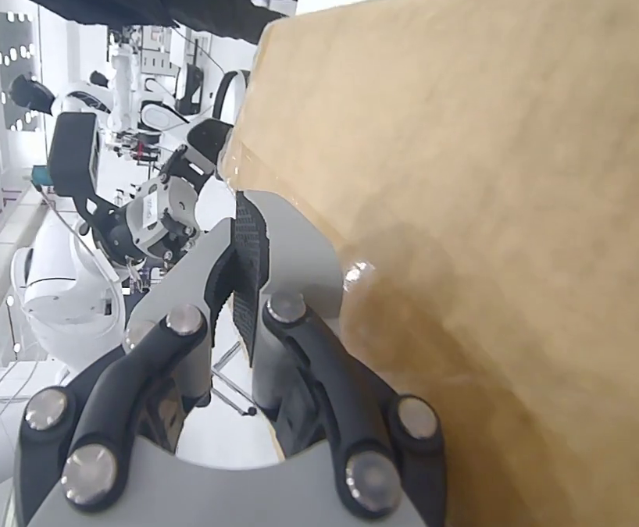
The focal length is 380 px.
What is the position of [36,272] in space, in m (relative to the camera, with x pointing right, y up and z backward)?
(-0.288, -0.012, -0.335)

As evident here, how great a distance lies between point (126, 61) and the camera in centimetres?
152.9

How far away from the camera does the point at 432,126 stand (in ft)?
0.38

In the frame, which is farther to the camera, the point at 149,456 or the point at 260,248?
the point at 260,248

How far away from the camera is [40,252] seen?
1.117 ft

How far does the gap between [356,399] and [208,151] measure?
306 millimetres

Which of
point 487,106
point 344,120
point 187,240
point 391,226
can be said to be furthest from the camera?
point 187,240

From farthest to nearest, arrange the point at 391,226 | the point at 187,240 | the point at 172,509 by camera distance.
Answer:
1. the point at 187,240
2. the point at 391,226
3. the point at 172,509

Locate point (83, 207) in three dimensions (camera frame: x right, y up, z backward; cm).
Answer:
(-19.2, 4.4, -27.2)

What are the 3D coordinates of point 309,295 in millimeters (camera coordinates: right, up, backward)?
(-3, -8, -100)

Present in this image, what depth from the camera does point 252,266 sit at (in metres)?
0.11

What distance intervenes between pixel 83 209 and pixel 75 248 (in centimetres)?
7.7

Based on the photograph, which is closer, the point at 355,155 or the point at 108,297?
the point at 355,155

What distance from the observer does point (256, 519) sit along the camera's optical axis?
0.182 ft

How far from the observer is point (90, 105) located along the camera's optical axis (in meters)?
1.54

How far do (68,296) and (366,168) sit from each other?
0.34m

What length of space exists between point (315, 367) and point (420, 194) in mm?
67

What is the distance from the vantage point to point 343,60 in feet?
0.53

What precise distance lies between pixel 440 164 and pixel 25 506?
0.12m

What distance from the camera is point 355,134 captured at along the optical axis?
0.491ft

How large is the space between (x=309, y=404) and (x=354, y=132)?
0.11m

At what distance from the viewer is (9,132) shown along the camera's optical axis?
533.7 centimetres

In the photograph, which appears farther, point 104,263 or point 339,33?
point 104,263
